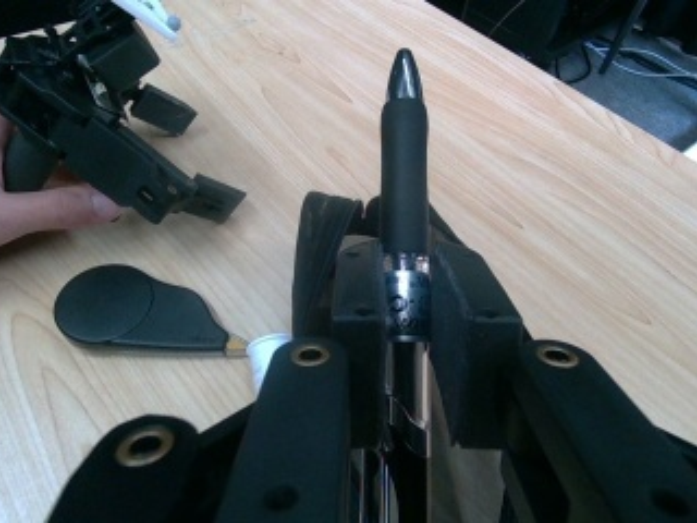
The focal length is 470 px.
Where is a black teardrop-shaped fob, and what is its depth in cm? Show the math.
Position in the image: (120, 310)
Opposite edges: (55, 304), (209, 312)
Size in the image = sqrt((209 - 55)**2 + (312 - 304)**2) = 154 px
Actual size ~ 7.6 cm
Distance = focal length * actual size / size in the image = 470 * 7.6 / 154 = 23.2 cm
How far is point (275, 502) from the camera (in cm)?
5.0
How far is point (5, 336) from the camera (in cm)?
24.2
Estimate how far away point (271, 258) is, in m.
0.291
